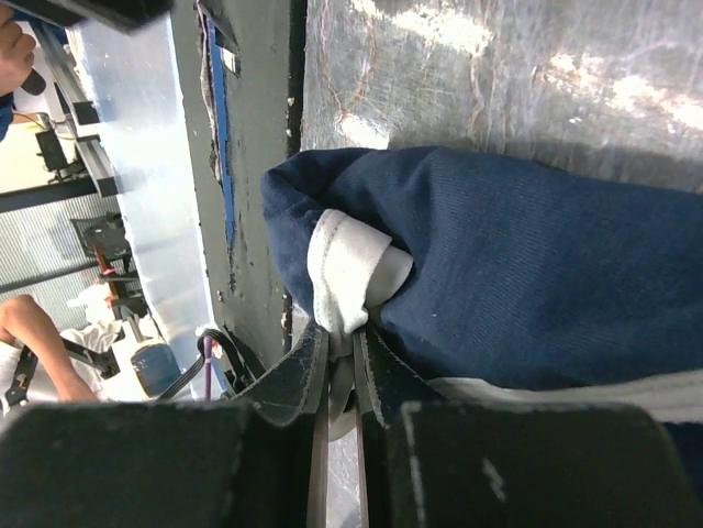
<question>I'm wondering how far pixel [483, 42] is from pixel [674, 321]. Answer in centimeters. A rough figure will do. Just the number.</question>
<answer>6</answer>
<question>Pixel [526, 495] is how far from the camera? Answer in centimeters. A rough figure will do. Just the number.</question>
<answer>3</answer>
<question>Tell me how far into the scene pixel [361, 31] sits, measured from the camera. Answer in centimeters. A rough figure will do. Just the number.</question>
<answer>11</answer>
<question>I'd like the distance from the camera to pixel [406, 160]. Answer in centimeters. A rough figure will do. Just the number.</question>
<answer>9</answer>
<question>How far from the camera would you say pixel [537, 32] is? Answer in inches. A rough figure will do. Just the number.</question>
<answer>3</answer>
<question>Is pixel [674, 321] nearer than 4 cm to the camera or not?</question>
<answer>nope</answer>
